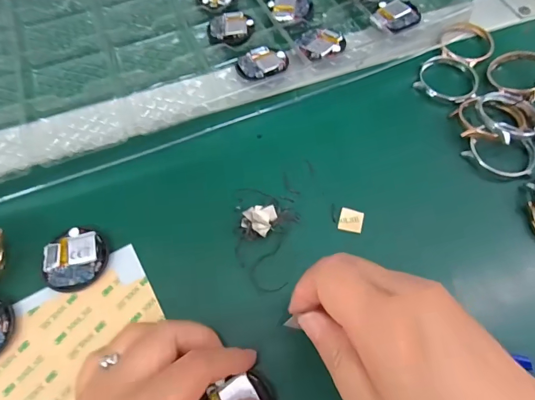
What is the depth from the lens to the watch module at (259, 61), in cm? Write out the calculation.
Edges: (237, 71), (285, 53)
Physical size parallel to the image plane ≈ 4.2 cm
Size in pixels = √((285 − 237)² + (71 − 53)²) = 51 px
Focal length ≈ 380 px
Depth = focal length × physical size ÷ size in pixels = 380 × 4.2 ÷ 51 = 31.3 cm
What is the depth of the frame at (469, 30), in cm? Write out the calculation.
Edges: (439, 44), (494, 44)
Physical size parallel to the image plane ≈ 4.7 cm
Size in pixels = 494 − 439 = 55 px
Depth = focal length × physical size ÷ size in pixels = 380 × 4.7 ÷ 55 = 32.5 cm
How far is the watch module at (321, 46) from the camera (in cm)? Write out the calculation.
Edges: (300, 50), (343, 36)
Physical size parallel to the image plane ≈ 3.7 cm
Size in pixels = √((343 − 300)² + (50 − 36)²) = 45 px
Depth = focal length × physical size ÷ size in pixels = 380 × 3.7 ÷ 45 = 31.2 cm
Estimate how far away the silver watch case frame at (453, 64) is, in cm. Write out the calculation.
Edges: (419, 69), (476, 92)
Physical size parallel to the image plane ≈ 5.0 cm
Size in pixels = √((476 − 419)² + (92 − 69)²) = 61 px
Depth = focal length × physical size ÷ size in pixels = 380 × 5.0 ÷ 61 = 31.1 cm
